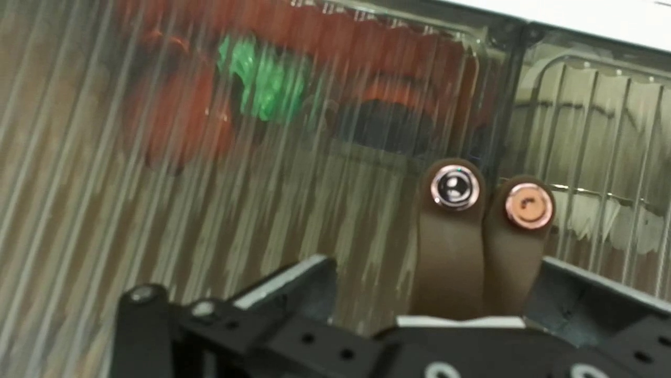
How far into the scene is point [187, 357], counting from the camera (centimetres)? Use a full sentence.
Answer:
Seen from the camera, point [187, 357] lies at a depth of 8.5 centimetres.
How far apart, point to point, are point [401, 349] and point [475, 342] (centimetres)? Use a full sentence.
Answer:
The segment joining point [401, 349] and point [475, 342] has a length of 2.4 centimetres.
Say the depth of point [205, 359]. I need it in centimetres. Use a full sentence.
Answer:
The depth of point [205, 359] is 8.3 centimetres.
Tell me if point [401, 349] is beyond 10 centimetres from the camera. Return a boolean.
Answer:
false
